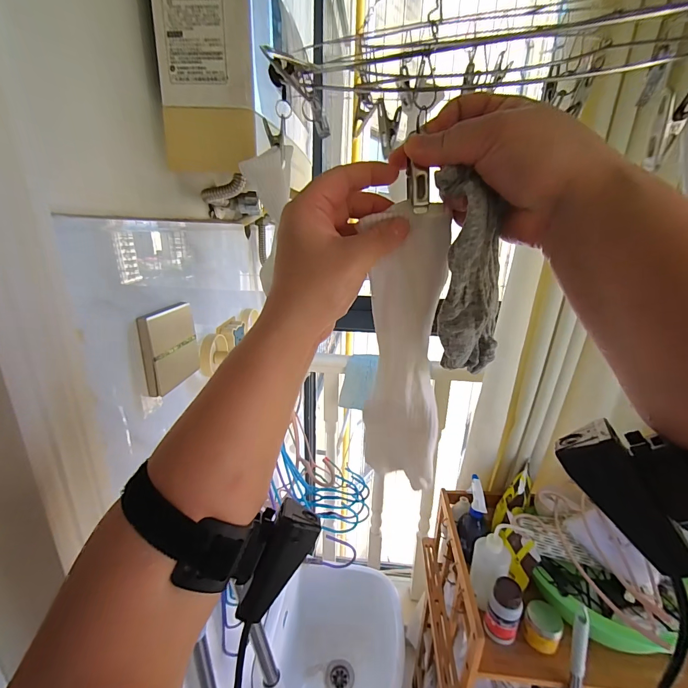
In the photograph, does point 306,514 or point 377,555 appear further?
point 377,555

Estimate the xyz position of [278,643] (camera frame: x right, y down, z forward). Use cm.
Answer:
(-16.4, 74.9, 86.7)

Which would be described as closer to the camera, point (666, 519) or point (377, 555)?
point (666, 519)

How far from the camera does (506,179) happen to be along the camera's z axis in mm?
186

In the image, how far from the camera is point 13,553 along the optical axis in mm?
350

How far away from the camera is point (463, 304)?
0.218m

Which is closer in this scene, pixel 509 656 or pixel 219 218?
pixel 219 218

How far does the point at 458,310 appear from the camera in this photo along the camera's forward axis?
22.0 cm

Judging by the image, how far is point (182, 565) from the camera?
0.185 metres

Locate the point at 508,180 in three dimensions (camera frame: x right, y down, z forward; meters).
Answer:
(0.088, -0.088, 0.186)

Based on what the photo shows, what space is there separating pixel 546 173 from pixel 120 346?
358 mm

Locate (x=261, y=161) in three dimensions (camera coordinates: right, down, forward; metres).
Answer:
(-0.078, -0.173, 0.329)

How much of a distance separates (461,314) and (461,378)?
880mm

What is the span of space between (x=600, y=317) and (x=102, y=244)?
37.7 cm

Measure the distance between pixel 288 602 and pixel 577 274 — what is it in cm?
110.3

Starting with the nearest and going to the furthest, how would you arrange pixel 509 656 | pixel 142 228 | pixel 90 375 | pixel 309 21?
pixel 90 375 → pixel 142 228 → pixel 309 21 → pixel 509 656

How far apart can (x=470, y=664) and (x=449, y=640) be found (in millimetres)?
145

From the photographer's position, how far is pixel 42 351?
245 mm

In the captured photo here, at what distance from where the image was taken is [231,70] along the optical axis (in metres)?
0.360

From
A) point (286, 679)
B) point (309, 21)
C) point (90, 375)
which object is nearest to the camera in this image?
point (90, 375)

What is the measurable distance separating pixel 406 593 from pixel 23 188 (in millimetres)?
1613

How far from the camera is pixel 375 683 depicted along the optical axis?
101.8 centimetres

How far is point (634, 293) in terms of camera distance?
0.529 feet
